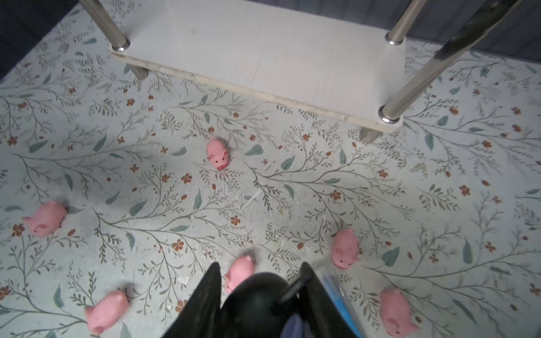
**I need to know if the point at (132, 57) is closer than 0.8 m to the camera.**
Yes.

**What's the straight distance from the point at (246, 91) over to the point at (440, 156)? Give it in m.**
Approx. 0.347 m.

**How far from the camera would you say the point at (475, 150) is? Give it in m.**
Approx. 0.330 m.

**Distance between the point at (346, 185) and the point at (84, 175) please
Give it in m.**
Approx. 0.435 m.

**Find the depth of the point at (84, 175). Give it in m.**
Approx. 0.317 m.

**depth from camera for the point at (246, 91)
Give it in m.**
Approx. 0.306 m.

